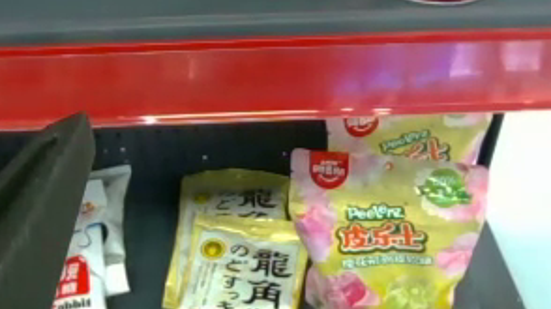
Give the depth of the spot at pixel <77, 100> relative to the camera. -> 284 mm
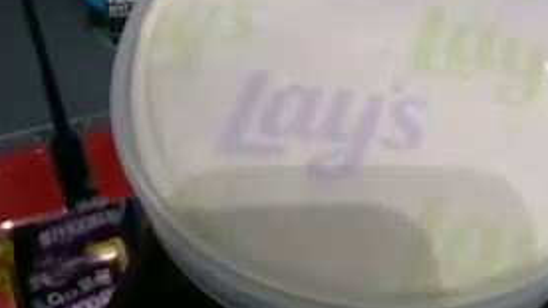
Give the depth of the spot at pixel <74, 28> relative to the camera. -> 378 mm
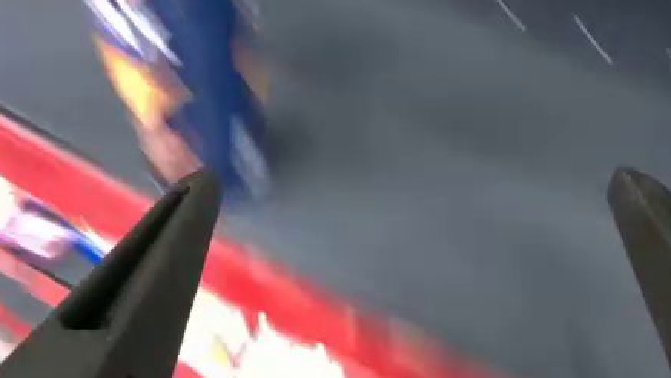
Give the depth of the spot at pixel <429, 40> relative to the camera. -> 403 mm
